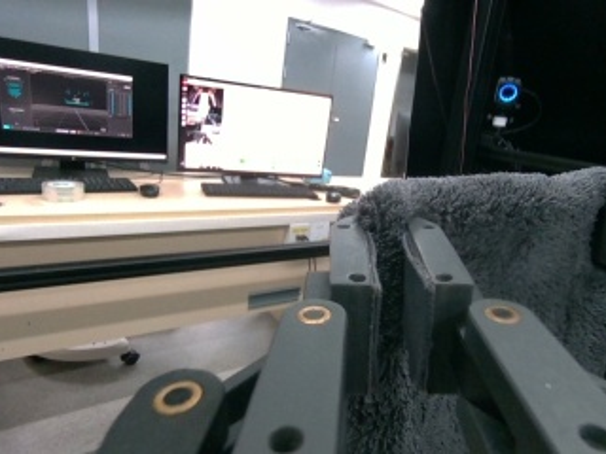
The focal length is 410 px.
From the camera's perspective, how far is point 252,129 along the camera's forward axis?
5.377 ft

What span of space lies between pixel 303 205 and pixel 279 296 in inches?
14.10

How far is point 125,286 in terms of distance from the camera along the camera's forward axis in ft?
4.213

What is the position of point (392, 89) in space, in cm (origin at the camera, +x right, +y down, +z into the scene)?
(117.3, -178.2, 523.3)

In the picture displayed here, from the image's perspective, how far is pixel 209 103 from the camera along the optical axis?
60.98 inches

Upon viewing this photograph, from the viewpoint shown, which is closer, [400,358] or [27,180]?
[400,358]

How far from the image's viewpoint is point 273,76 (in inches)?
177.01

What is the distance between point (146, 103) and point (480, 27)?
114.9 cm

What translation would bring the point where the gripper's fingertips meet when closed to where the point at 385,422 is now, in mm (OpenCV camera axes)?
(0, 42, -11)

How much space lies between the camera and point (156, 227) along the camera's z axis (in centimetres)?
120.8

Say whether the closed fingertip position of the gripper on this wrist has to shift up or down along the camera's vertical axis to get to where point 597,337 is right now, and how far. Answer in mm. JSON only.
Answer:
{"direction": "down", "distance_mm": 41}

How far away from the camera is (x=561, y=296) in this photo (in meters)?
0.161

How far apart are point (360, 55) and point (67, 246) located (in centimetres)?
456.0

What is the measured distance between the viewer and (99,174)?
149.8 cm

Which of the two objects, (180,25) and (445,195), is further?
(180,25)

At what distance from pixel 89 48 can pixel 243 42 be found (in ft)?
9.658

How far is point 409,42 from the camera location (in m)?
5.160

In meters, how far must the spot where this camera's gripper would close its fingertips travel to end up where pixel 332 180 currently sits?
1.911

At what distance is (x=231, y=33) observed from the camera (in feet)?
13.648

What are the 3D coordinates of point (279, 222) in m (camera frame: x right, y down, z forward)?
(-0.077, -0.016, 1.411)

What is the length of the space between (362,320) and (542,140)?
1.385 metres

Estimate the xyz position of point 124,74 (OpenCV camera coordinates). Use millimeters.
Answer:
(-606, -520, 1446)

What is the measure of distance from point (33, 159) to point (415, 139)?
4.145 ft

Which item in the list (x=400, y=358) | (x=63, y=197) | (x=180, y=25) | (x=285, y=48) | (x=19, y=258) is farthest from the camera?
(x=285, y=48)

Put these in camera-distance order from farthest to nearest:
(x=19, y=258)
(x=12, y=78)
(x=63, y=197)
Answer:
(x=12, y=78)
(x=63, y=197)
(x=19, y=258)

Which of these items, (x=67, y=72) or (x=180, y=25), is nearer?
(x=67, y=72)

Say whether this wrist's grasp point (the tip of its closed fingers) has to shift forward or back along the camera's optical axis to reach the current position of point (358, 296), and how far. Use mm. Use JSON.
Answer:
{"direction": "back", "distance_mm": 34}
